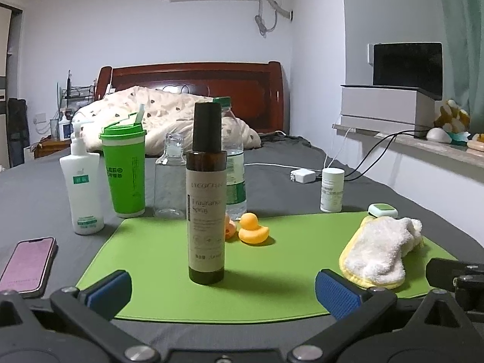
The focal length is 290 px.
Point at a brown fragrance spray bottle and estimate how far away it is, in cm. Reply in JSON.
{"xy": [206, 203], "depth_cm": 30.1}
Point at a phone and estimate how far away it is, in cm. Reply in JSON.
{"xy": [27, 266], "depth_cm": 31.9}
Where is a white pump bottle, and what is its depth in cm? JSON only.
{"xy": [83, 188], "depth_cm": 43.4}
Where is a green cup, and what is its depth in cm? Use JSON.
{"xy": [125, 169], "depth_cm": 49.9}
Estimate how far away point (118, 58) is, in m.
2.108
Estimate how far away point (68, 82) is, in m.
2.146
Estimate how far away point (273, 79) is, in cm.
209.3
